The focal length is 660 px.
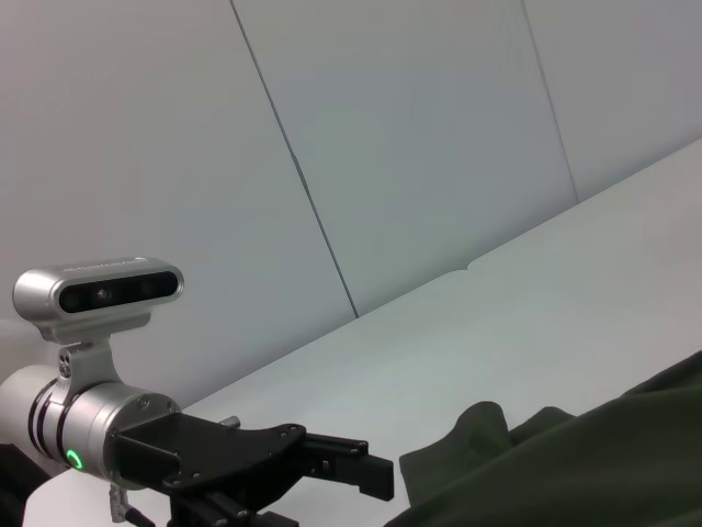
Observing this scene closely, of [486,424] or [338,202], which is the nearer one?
[486,424]

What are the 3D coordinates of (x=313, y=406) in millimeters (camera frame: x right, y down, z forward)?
(-45, 145, 691)

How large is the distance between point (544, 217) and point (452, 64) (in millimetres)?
274

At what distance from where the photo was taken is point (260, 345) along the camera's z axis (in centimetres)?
90.2

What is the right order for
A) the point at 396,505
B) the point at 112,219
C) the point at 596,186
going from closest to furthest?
the point at 396,505
the point at 112,219
the point at 596,186

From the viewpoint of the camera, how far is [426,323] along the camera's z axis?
0.780 m

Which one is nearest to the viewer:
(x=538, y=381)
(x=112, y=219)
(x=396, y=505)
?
(x=396, y=505)

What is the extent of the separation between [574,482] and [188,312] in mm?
577

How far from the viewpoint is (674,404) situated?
456 millimetres

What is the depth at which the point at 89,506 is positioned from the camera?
667 mm

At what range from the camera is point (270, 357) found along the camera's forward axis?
2.968 ft

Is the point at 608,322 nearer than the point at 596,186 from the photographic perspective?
Yes

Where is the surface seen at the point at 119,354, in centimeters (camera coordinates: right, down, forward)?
(-30.2, 11.1, 84.8)

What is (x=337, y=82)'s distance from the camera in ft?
2.855

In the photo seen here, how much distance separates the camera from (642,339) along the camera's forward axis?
1.821 ft

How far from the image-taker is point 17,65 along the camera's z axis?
0.743 meters

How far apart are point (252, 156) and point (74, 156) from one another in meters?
0.209

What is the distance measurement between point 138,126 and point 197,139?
0.070 meters

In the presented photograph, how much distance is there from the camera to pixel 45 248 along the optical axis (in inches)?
31.19

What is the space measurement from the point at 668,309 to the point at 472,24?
1.659ft

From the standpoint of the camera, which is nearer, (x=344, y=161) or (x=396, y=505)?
(x=396, y=505)

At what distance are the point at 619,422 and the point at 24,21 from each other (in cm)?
71.7

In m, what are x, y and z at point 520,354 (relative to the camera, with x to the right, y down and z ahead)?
(0.151, 0.081, 0.616)
